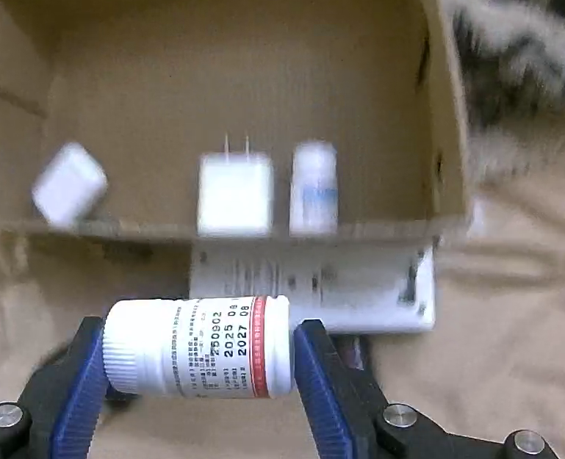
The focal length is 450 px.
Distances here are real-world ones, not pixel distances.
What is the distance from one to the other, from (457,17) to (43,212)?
294 mm

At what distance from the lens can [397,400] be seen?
21.1 centimetres

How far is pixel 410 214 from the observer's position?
0.250 meters

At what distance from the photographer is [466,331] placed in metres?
0.218

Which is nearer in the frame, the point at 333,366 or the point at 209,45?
the point at 333,366

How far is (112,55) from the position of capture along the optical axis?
0.306m

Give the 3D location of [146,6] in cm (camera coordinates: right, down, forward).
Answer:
(-9.8, -16.9, 30.1)

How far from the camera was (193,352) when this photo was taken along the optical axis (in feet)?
0.343

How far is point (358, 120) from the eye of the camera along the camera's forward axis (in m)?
0.264

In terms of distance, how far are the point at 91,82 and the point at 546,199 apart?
0.324 meters

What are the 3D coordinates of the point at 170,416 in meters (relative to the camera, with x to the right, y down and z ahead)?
(-0.058, 0.101, 0.224)

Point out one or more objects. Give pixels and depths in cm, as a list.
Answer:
- white plug charger (234, 193): 24.9 cm
- white pill bottle (200, 346): 10.5 cm
- small white bottle (313, 189): 24.2 cm
- white case (70, 185): 27.5 cm

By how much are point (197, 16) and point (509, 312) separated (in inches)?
10.91

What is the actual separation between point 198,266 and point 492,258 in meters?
0.157

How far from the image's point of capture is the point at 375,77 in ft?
0.870

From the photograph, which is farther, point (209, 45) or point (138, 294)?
point (209, 45)

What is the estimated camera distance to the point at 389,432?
7.6 cm
